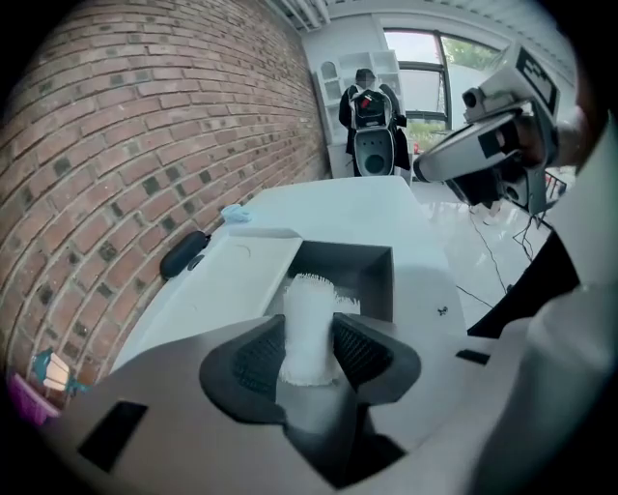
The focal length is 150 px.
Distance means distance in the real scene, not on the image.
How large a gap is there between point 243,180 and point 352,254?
619 mm

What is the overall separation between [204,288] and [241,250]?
0.067 metres

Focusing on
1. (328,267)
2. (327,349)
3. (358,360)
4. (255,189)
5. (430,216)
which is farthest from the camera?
(430,216)

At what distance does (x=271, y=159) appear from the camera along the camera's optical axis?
0.766 metres

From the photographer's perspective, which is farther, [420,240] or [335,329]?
[420,240]

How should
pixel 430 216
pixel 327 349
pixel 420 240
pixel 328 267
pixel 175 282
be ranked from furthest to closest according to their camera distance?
pixel 430 216
pixel 175 282
pixel 420 240
pixel 328 267
pixel 327 349

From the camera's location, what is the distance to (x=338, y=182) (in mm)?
511

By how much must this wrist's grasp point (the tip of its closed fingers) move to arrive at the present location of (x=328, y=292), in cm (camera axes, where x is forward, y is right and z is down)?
(-0.6, 0.7, -1.9)

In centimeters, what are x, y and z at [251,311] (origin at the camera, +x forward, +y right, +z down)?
(11.6, -4.9, 5.7)

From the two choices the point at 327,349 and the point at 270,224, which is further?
the point at 270,224

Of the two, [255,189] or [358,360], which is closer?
[358,360]

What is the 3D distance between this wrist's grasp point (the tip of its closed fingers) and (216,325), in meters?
0.093

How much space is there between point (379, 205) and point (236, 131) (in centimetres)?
66.1

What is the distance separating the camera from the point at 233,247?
0.649 ft

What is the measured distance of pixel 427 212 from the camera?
144.4 centimetres

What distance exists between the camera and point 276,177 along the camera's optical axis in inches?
32.57

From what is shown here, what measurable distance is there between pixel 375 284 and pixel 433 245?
0.462ft

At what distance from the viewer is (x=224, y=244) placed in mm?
210

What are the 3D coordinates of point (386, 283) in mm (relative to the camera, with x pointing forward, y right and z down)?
(146, 86, 41)

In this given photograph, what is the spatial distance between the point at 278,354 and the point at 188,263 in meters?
0.393

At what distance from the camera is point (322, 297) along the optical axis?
100 mm

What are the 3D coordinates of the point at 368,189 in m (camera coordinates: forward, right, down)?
(0.410, 0.184, -0.171)

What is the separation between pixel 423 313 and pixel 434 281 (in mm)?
53

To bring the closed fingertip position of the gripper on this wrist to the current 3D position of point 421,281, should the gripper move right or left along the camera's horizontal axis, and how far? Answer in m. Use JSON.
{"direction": "right", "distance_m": 0.148}

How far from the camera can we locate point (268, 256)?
165 mm

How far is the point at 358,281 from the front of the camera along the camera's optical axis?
0.604 ft

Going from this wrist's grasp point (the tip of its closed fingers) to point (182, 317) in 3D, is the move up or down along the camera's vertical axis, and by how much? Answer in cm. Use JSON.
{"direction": "down", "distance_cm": 2.5}
